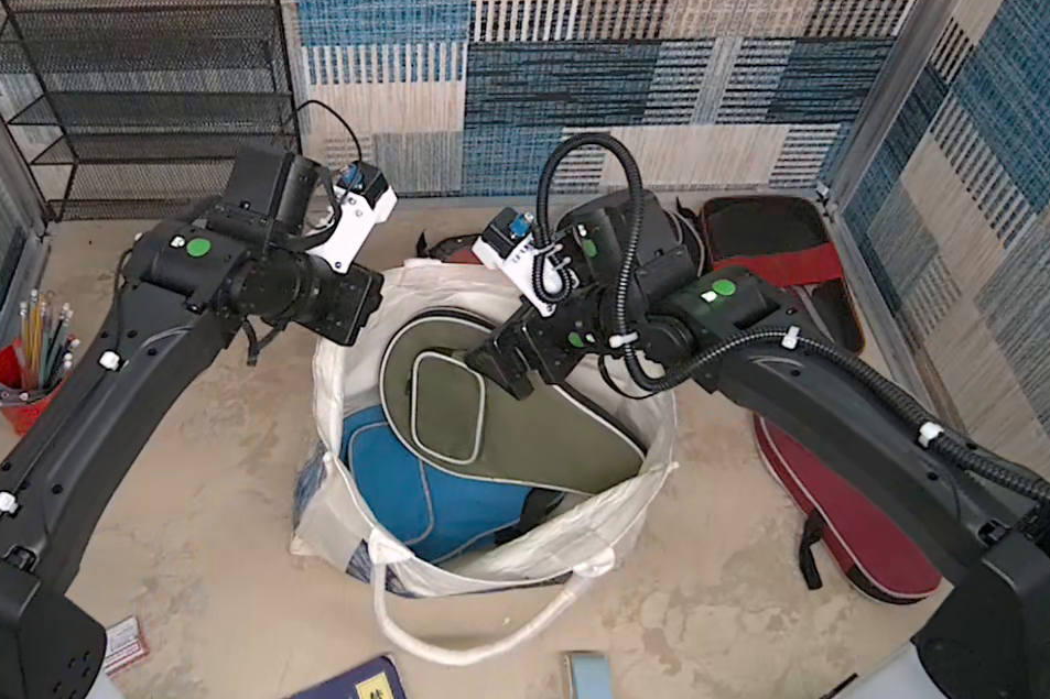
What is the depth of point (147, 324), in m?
0.517
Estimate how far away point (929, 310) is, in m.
1.065
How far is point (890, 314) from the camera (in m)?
1.151
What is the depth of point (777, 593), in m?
0.871
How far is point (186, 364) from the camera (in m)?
0.519
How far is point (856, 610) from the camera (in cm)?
86.0
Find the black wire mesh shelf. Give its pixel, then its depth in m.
(85, 55), 1.075 m
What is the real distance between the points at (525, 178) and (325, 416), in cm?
65.5
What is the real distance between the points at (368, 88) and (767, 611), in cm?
78.0
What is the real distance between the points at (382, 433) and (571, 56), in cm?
54.8
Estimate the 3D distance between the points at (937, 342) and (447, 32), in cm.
73.3
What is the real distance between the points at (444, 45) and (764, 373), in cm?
67.6
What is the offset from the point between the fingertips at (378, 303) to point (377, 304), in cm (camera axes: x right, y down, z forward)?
-0.1, 0.1, -1.2
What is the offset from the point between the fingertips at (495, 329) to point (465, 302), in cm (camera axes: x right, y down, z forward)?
-2.6, -2.6, 3.9
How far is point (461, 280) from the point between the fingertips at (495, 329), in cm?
5.9
